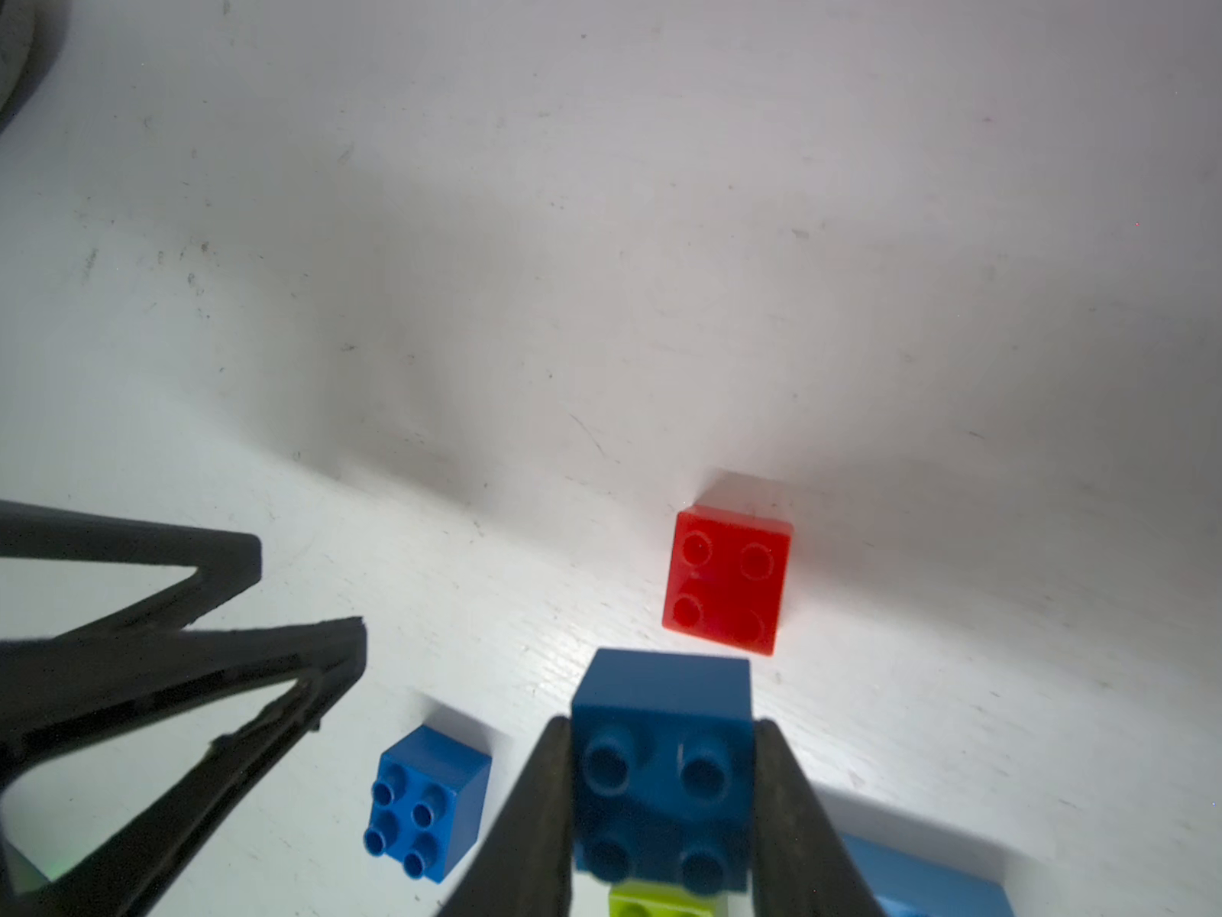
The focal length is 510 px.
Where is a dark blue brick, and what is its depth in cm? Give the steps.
Pixel: (428, 791)
Endpoints: (372, 793), (481, 813)
Size in the image = sqrt((481 - 372)**2 + (813 - 793)**2) = 111 px
Actual size ~ 3.6 cm
Distance = focal length * actual size / size in the image = 510 * 3.6 / 111 = 16.5 cm
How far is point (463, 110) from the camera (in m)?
0.177
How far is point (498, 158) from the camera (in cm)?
17.3
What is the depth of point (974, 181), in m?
0.137
